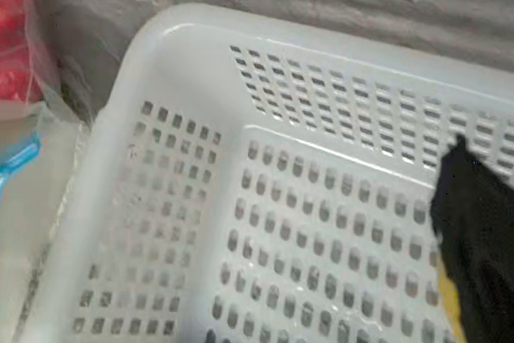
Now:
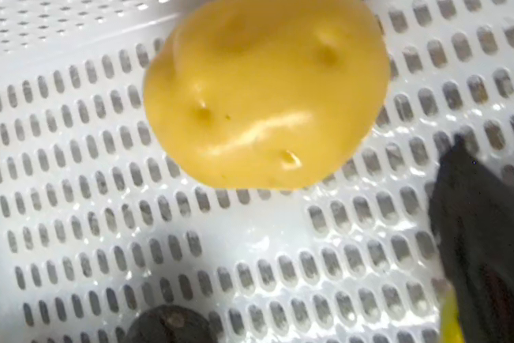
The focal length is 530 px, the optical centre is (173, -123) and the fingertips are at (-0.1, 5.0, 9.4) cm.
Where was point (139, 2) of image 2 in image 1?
[427, 160]
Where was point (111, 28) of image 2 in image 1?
[382, 163]
